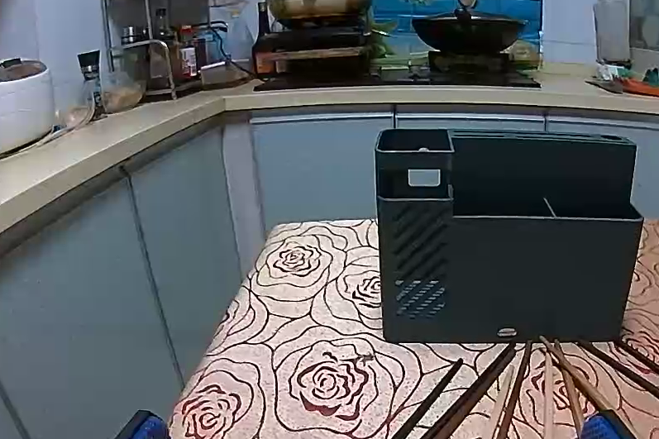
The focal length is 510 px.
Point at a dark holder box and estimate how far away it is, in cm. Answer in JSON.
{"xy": [507, 233], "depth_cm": 36.8}
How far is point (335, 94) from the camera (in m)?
1.169
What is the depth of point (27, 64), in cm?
86.0
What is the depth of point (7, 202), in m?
0.533
